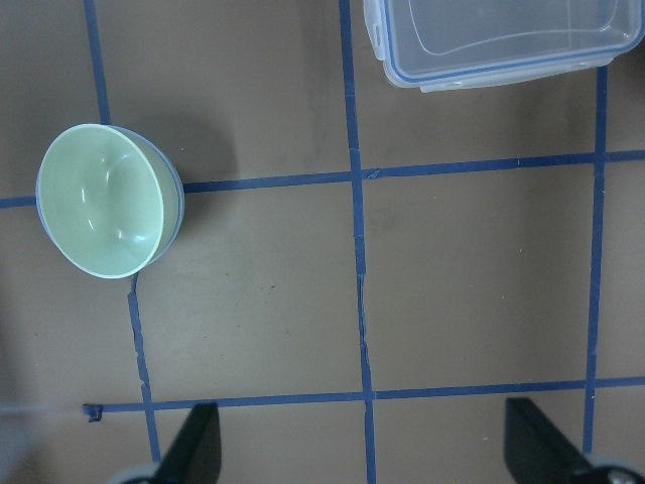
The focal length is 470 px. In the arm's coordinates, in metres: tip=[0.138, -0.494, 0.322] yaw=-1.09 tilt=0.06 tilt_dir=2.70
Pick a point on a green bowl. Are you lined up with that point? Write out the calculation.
Green bowl: at (108, 191)
Spot straight below the gripper: (352, 257)
Gap right in the image: about -0.247 m
Gap up in the image: about 0.072 m
Image right, in the arm's axes = (cos(yaw), sin(yaw)) = (cos(-1.09), sin(-1.09)) = (0.462, -0.887)
Image up, in the arm's axes = (-sin(yaw), cos(yaw)) = (0.887, 0.462)
Move = gap right * image right + gap up * image up = -0.247 * (0.462, -0.887) + 0.072 * (0.887, 0.462) = (-0.050, 0.252) m
New position = tip + move = (0.138, -0.494) + (-0.050, 0.252) = (0.088, -0.242) m
Length of the move = sqrt((-0.050)^2 + 0.252^2) = 0.257 m
Lined up (within 0.02 m)? 0.257 >= 0.02, so no
